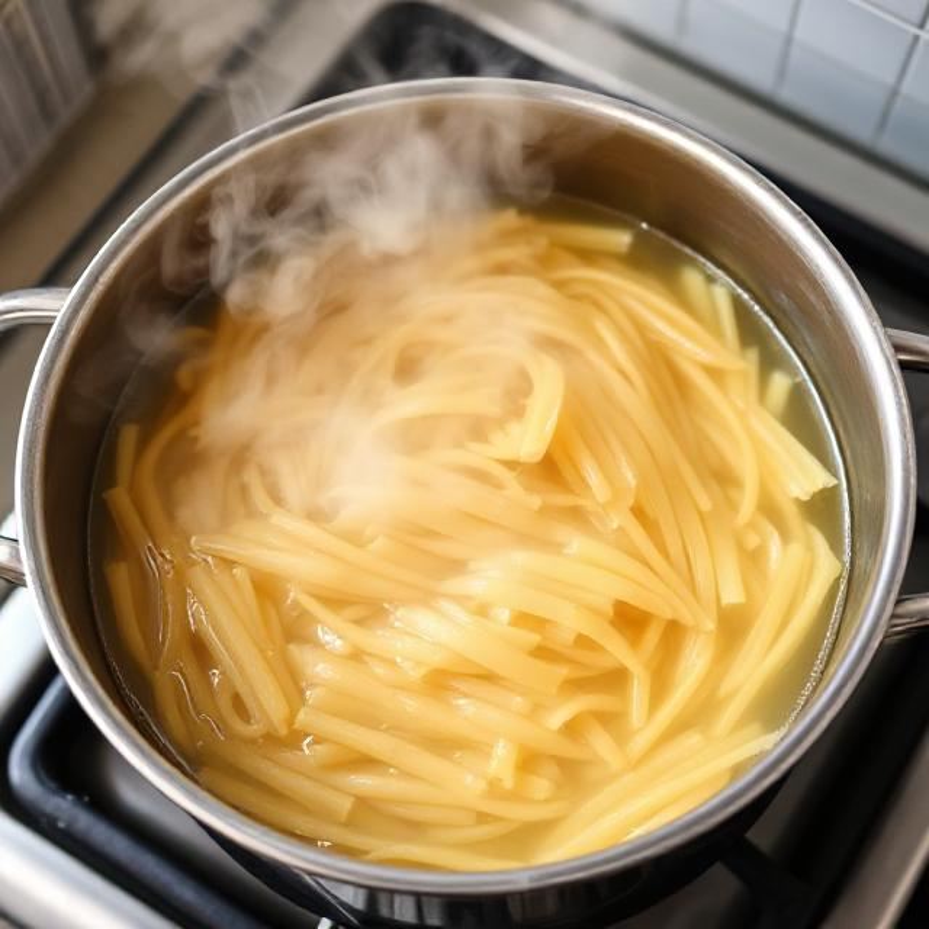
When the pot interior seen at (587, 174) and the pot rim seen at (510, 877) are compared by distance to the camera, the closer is the pot rim.
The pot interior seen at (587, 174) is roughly 23 cm across.
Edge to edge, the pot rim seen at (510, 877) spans 22 cm.
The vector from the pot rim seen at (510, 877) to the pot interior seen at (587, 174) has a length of 24 cm.
